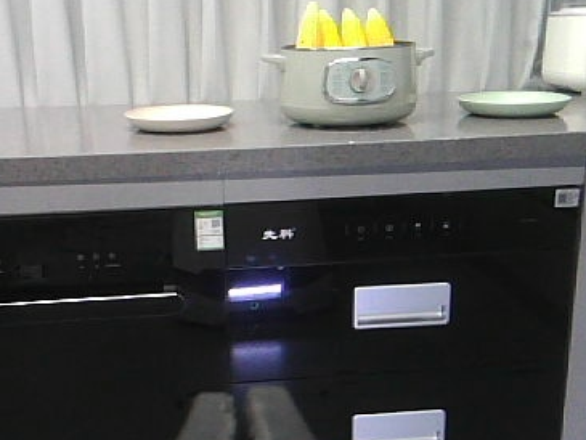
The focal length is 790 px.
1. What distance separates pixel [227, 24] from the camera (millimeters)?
1801
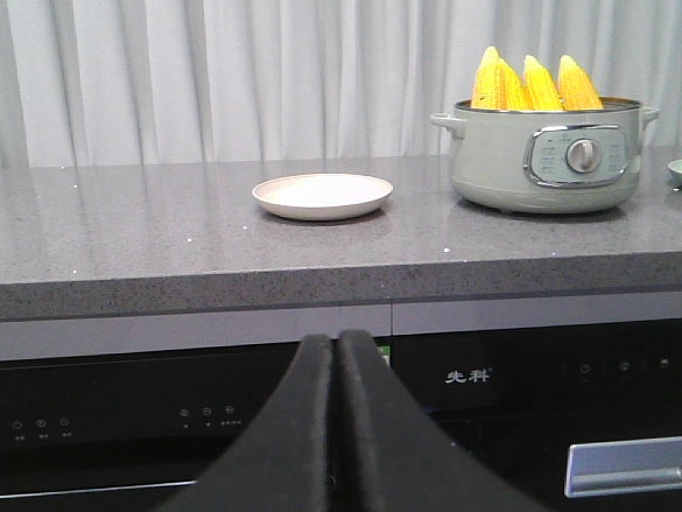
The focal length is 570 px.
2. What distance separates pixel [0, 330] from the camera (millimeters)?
590
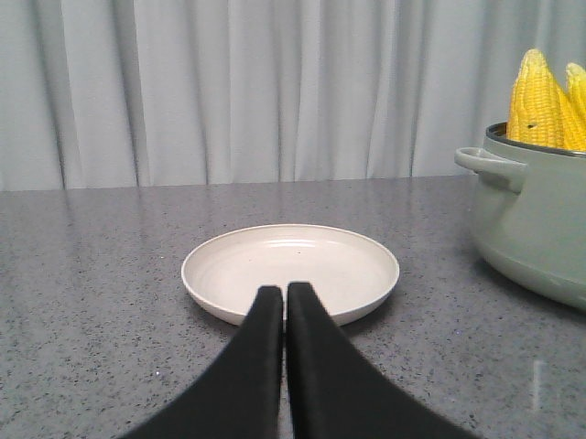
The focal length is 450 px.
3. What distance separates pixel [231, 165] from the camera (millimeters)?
804
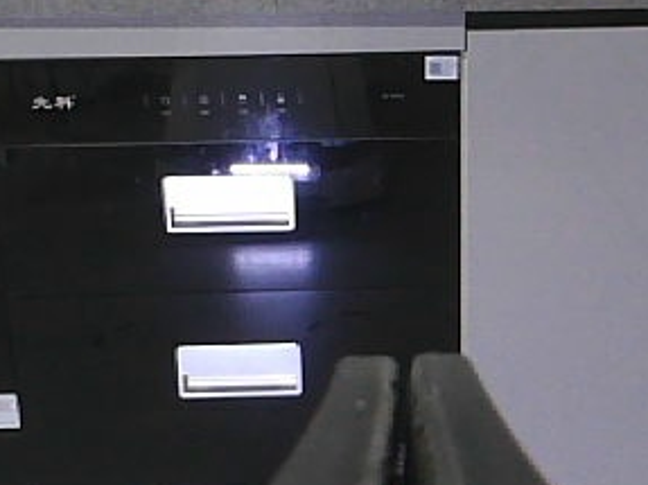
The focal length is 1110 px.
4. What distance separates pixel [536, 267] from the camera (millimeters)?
1442
